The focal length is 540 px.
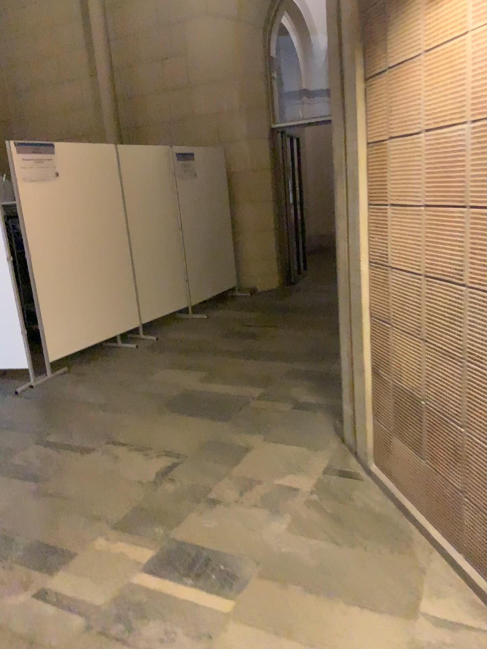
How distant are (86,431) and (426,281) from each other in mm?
2422

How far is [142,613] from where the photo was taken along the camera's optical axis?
75.6 inches

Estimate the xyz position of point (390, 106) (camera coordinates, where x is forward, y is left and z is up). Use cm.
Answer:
(206, -57, 81)

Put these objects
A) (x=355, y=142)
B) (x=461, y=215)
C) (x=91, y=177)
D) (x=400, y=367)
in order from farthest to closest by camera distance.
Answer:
(x=91, y=177), (x=355, y=142), (x=400, y=367), (x=461, y=215)

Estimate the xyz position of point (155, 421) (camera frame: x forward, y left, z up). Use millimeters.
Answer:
(3549, 576, -681)

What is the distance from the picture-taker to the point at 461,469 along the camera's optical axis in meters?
1.91

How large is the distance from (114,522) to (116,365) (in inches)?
94.5

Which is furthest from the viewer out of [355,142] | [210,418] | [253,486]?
[210,418]

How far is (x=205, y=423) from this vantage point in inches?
136

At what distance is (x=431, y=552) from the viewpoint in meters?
2.09

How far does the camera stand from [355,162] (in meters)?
2.43

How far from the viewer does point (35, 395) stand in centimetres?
424

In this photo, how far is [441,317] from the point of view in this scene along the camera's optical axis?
1.92 metres

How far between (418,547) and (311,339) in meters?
2.94

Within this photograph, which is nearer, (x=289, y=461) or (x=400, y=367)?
(x=400, y=367)

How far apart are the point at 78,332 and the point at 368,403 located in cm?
302

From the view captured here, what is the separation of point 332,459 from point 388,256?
3.91ft

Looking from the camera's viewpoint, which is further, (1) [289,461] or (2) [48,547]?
(1) [289,461]

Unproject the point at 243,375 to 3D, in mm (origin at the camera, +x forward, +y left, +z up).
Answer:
(4254, -9, -456)

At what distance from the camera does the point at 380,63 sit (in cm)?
211

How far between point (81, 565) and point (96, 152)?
3.83 meters

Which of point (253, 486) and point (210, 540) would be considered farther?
point (253, 486)

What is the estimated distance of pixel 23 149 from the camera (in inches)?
165
